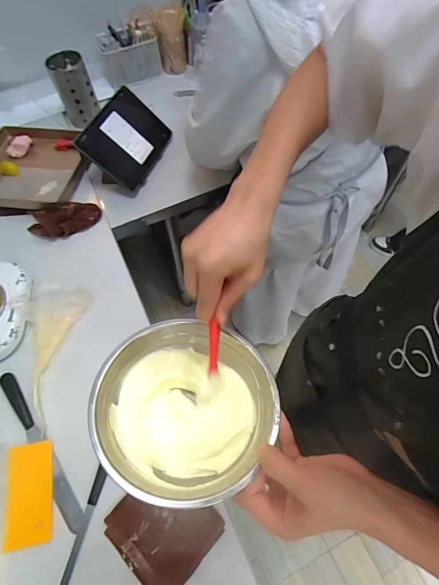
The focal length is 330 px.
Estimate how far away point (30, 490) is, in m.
0.568
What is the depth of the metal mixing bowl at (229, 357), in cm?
36.5
